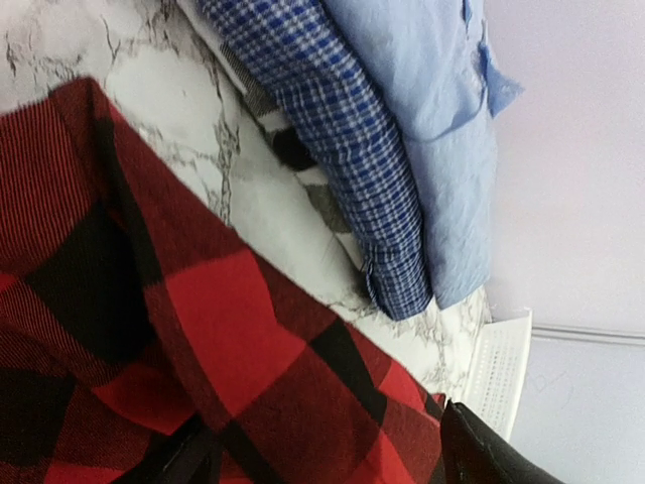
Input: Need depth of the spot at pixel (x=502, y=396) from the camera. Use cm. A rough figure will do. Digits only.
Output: 52
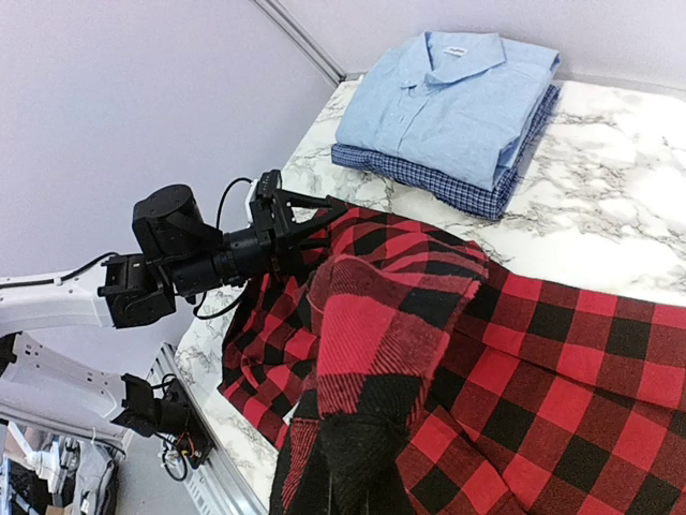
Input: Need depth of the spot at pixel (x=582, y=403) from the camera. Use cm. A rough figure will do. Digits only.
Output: 26
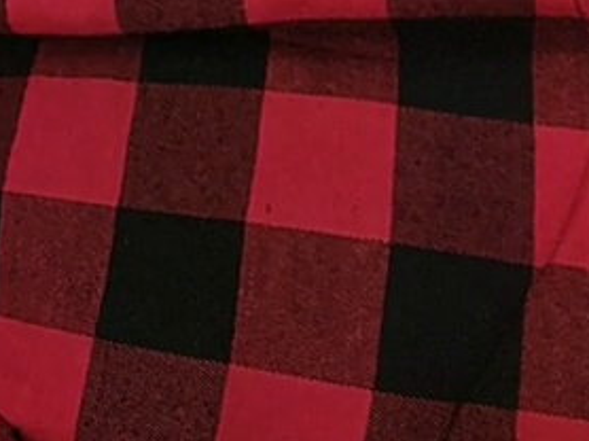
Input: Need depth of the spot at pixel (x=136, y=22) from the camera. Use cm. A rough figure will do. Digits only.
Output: 20
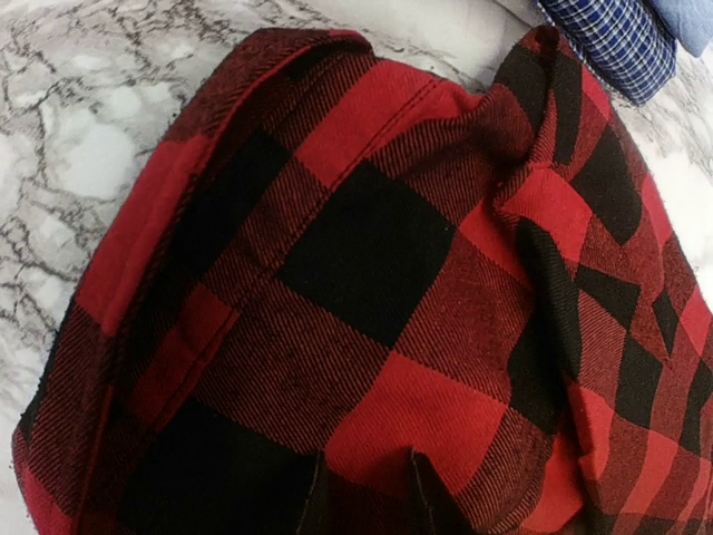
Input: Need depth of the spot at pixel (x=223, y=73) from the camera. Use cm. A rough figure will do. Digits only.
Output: 7
